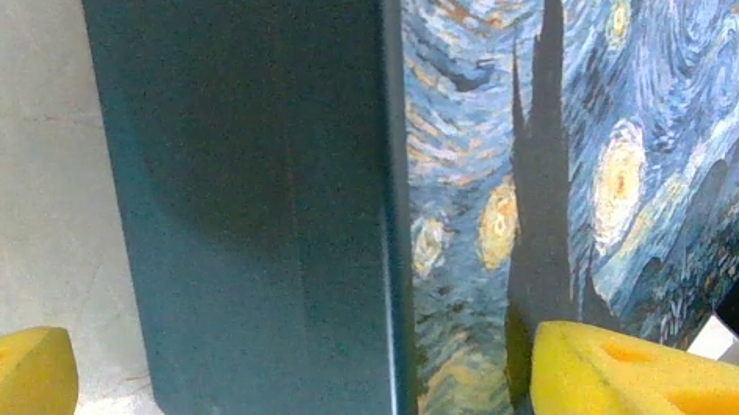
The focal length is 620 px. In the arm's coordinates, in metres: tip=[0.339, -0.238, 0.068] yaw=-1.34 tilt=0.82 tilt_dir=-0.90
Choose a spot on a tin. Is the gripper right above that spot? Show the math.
Tin: pixel (227, 140)
Where the gripper would land: (300, 358)
Offset right in the picture ~ -0.010 m
Offset up in the picture ~ 0.034 m
Picture right, in the arm's axes = (cos(yaw), sin(yaw)) = (cos(-1.34), sin(-1.34)) = (0.229, -0.973)
Picture up, in the arm's axes = (-sin(yaw), cos(yaw)) = (0.973, 0.229)
Move = offset right * picture right + offset up * picture up = -0.010 * (0.229, -0.973) + 0.034 * (0.973, 0.229) = (0.031, 0.018) m
Target = tip + move = (0.339, -0.238) + (0.031, 0.018) = (0.370, -0.220) m
Length of the move = sqrt(0.031**2 + 0.018**2) = 0.036 m
Lined up (within 0.02 m)? 0.036 >= 0.02, so no
